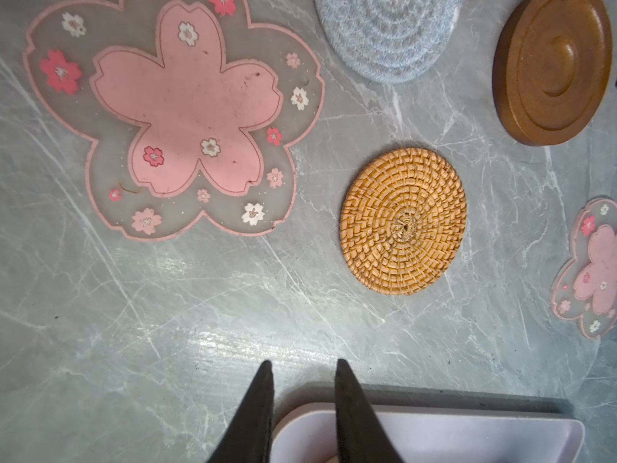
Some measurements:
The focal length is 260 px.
Along the approach direction, how far is the rattan coaster at (402, 222) past the fingertips in cm? Round it. Just the number. -> 11
How far must I push the gripper forward so the fingertips line up with the spiral coaster at (387, 37) in cm? Round it. Just the number. -> 14
Side offset from my fingertips to the rattan coaster at (402, 222) in cm? Round it. -> 7 to the right
What is the two-direction offset between the gripper axis and the brown ringed coaster at (554, 49) in cm? Round it. -> 19 to the right and 11 up
From the tips of the fingers, how far forward along the approach axis is the brown ringed coaster at (554, 49) in cm? Round it. Just the number. -> 18
